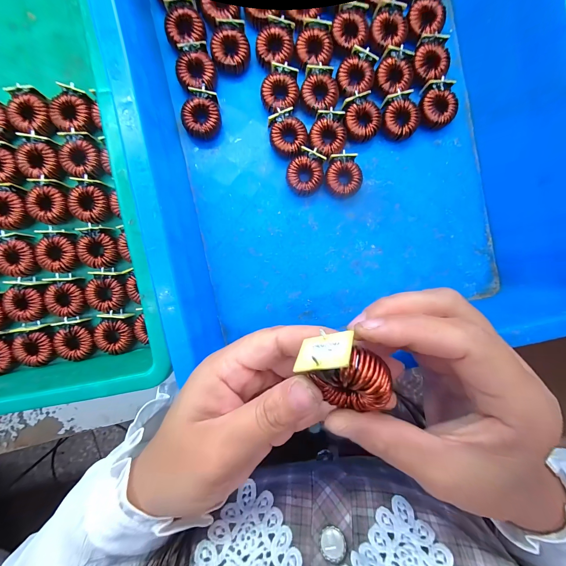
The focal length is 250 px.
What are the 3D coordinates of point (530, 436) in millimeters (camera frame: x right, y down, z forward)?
(97, 60, 98)

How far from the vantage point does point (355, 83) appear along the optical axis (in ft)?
0.790

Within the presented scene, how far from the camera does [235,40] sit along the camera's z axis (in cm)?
23.3

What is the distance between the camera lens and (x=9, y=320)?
23.8 cm

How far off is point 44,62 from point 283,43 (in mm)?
235

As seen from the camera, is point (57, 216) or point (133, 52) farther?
point (57, 216)

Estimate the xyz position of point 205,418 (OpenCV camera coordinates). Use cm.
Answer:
(-3.8, 6.6, 12.0)

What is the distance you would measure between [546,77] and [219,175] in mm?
280

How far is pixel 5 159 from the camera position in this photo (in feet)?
0.755

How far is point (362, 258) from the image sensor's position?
0.263 m

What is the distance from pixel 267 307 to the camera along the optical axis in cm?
26.2

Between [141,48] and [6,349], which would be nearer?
[141,48]

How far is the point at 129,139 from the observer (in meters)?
0.162

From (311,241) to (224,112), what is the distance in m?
0.157

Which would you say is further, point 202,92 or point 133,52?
point 202,92

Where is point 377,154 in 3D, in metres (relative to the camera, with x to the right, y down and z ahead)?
(0.099, -0.134, 0.260)

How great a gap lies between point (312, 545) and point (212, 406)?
12.2 cm

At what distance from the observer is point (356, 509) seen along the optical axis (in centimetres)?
16.7

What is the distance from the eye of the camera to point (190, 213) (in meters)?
0.225

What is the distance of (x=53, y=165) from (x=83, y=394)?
0.688ft

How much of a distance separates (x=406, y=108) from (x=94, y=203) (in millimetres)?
315
